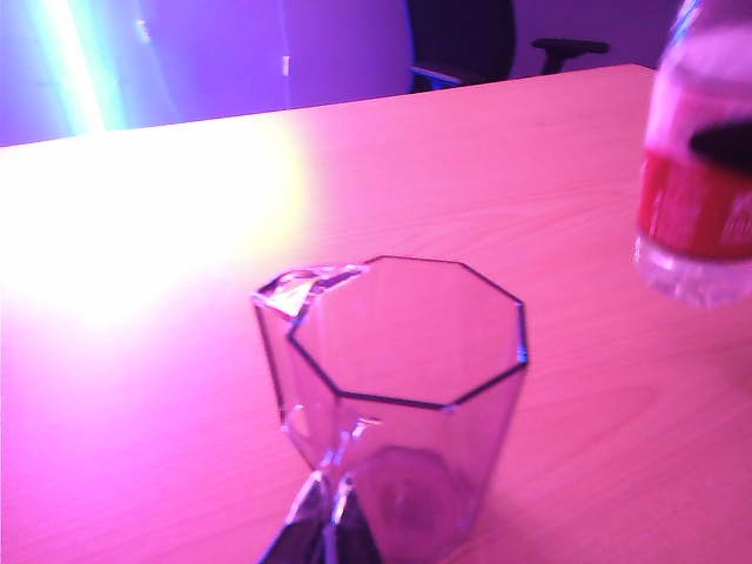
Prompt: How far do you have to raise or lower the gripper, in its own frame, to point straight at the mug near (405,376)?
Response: down: 7.2 centimetres

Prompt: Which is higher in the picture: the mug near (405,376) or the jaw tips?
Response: the mug near (405,376)

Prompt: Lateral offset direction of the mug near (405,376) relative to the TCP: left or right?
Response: right

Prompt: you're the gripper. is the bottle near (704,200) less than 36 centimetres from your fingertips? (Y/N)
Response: Y

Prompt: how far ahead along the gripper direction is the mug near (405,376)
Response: 12.3 centimetres

